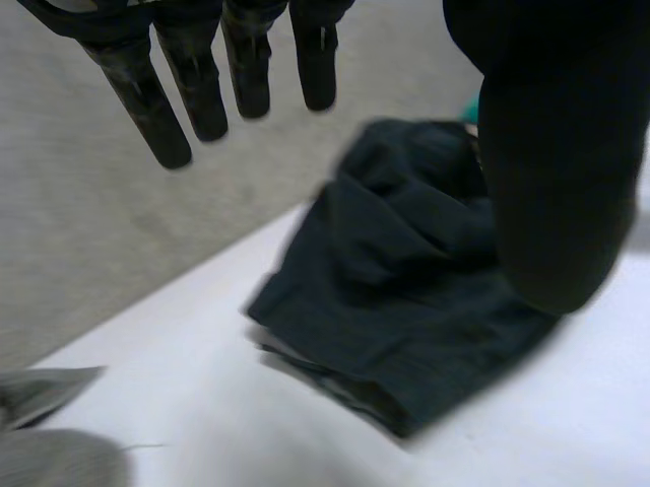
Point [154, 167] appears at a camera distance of 618 mm.
